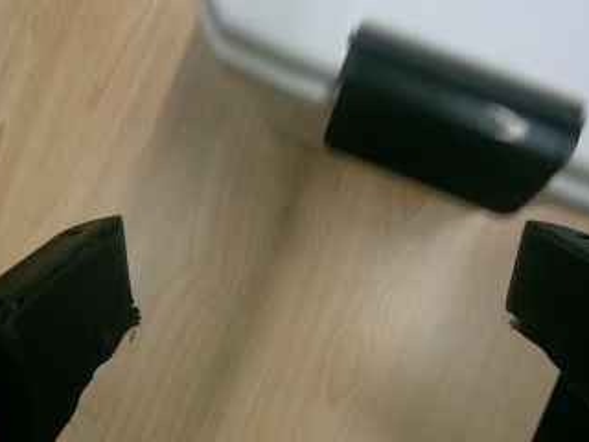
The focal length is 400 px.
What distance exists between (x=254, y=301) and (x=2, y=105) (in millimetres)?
224

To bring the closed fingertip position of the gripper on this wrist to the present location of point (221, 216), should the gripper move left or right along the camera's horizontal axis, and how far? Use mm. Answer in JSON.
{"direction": "left", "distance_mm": 54}

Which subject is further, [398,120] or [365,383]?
[365,383]

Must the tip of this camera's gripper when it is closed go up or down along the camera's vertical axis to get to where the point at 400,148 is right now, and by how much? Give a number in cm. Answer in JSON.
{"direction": "up", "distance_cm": 3.0}

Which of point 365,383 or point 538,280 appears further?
point 365,383

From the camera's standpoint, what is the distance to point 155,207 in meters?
0.266

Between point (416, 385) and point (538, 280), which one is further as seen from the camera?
point (416, 385)

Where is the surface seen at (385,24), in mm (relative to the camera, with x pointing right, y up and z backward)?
(28, 60, -122)

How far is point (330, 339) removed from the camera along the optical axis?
26.0 centimetres

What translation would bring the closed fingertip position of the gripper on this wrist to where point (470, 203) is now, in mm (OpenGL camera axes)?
(52, 13, -19)

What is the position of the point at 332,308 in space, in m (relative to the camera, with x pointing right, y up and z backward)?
(0.024, -0.057, -0.260)

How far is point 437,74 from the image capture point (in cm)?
11.8

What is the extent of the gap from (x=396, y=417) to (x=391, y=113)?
0.211 meters

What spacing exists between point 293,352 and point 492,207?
0.171 metres

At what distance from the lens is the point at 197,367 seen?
262 millimetres

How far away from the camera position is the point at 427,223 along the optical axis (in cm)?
26.1

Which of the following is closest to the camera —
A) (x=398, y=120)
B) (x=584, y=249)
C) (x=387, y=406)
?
(x=584, y=249)

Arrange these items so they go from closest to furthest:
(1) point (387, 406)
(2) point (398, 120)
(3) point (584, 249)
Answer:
(3) point (584, 249) < (2) point (398, 120) < (1) point (387, 406)

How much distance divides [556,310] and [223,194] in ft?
0.697

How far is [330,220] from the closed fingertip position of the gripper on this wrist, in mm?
150

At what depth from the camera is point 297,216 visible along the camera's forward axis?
0.864 feet

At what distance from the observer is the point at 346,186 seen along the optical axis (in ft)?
0.863

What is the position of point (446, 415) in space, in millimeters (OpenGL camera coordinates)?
(96, -123, -255)

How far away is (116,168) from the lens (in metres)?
0.268

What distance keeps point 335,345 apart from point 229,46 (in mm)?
195

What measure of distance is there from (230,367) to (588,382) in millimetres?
220

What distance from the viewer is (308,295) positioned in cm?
26.1
